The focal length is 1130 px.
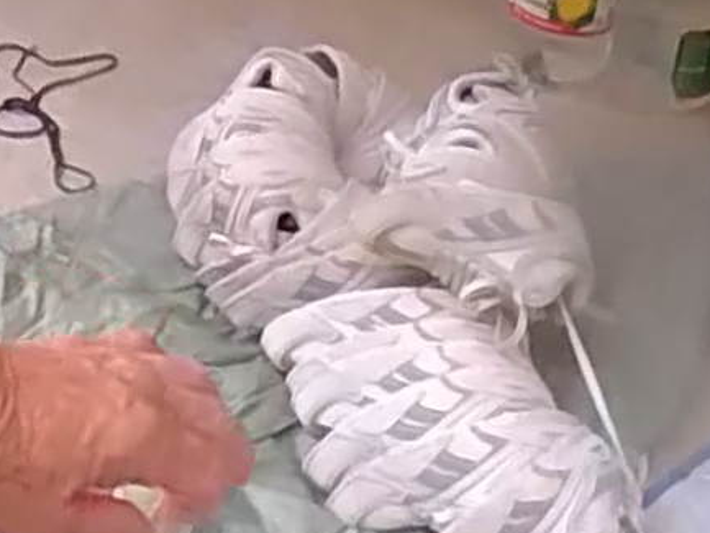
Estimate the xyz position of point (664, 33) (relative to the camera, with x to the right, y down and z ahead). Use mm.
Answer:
(425, -320, 1502)

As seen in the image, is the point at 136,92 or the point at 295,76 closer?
the point at 295,76

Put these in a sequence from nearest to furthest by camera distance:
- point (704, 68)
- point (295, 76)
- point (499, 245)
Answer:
point (499, 245) < point (295, 76) < point (704, 68)

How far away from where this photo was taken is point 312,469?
38.04 inches

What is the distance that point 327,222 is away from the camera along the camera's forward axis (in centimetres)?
108.7

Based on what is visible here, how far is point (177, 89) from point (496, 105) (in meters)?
0.607

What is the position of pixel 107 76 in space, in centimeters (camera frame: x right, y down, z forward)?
(-33.2, -25.9, 156.7)

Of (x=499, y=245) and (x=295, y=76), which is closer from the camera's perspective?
(x=499, y=245)

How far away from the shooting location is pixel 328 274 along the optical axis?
1073 millimetres

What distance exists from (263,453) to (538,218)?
31.2cm

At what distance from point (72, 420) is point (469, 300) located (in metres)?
0.628

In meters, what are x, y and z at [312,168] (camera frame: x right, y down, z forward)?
(-0.040, -0.097, 1.113)

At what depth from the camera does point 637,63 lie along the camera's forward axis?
1.568 m

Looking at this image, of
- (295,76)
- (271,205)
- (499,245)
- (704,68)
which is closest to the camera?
(499,245)

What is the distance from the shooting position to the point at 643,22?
4.885 feet

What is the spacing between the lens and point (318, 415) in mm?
1003

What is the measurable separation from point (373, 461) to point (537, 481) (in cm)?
14.3

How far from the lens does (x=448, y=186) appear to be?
973mm

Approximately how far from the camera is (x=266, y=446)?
998 mm

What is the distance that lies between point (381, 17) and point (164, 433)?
4.998 ft

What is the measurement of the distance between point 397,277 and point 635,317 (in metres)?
0.219

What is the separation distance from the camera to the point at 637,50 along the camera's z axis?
5.083 ft

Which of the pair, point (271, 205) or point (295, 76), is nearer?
point (271, 205)
